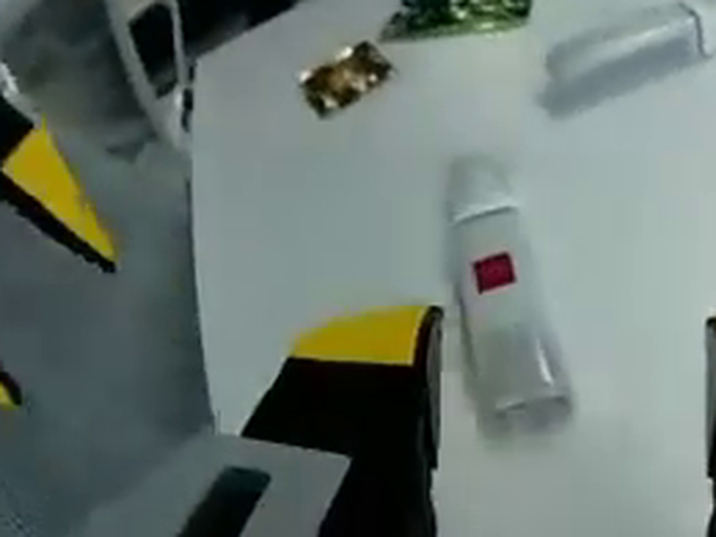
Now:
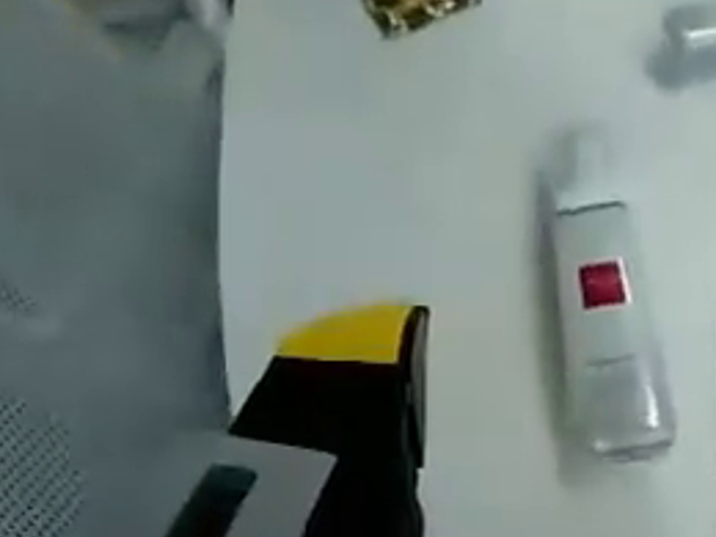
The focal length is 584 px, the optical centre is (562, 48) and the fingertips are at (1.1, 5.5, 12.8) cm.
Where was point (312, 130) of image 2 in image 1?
[266, 202]
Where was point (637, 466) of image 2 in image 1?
[537, 420]
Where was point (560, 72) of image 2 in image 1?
[467, 120]
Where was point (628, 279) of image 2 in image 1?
[519, 265]
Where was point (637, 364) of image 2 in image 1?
[528, 331]
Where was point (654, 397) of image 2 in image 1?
[544, 357]
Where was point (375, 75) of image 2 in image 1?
[314, 151]
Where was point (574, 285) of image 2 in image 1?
[470, 276]
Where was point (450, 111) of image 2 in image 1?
[376, 167]
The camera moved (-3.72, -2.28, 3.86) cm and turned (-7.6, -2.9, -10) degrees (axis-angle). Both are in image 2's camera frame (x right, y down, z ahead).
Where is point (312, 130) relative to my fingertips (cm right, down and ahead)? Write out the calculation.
Match in image 1: (266, 202)
Lens distortion: too large to triangulate
Depth ~ 26.6 cm
Right of the camera ~ -12.3 cm
Down from the camera ~ 4.0 cm
Offset = (right, down, depth) - fingertips = (-12.3, 4.0, 26.6) - (1.1, 5.5, 12.8) = (-13.4, -1.5, 13.8) cm
Would closing now pinch that exact spot? no
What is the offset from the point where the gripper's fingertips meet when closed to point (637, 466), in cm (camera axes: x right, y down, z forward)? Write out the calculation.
Match in image 1: (537, 420)
Lens distortion: too large to triangulate
Depth ~ 14.3 cm
Right of the camera ~ 2.3 cm
Down from the camera ~ 12.7 cm
Offset = (right, down, depth) - fingertips = (2.3, 12.7, 14.3) - (1.1, 5.5, 12.8) = (1.2, 7.2, 1.5) cm
Would closing now pinch that exact spot? no
